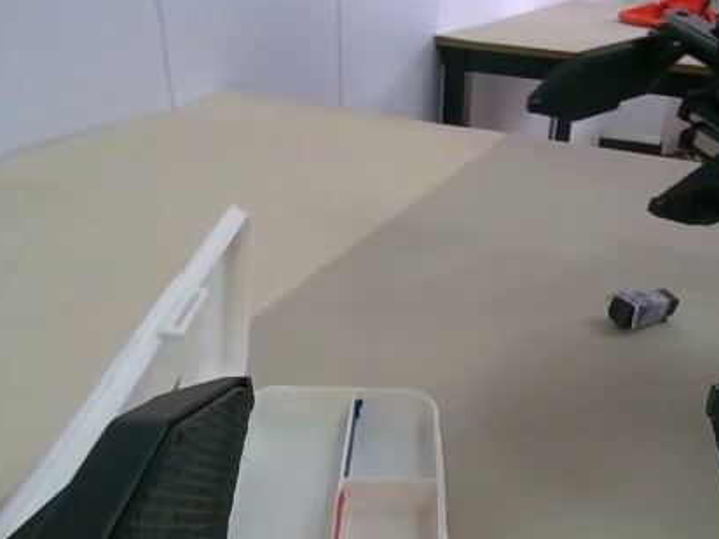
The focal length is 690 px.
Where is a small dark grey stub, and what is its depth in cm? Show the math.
Location: (641, 309)
Edges: (607, 311), (675, 308)
Span in the image = √((675 - 607)² + (311 - 308)²) = 68 px
Actual span ≈ 3.9 cm
Distance = focal length × actual span / span in the image = 690 × 3.9 / 68 = 39.6 cm
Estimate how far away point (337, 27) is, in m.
1.021
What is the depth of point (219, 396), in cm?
9.1
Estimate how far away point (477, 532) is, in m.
0.238
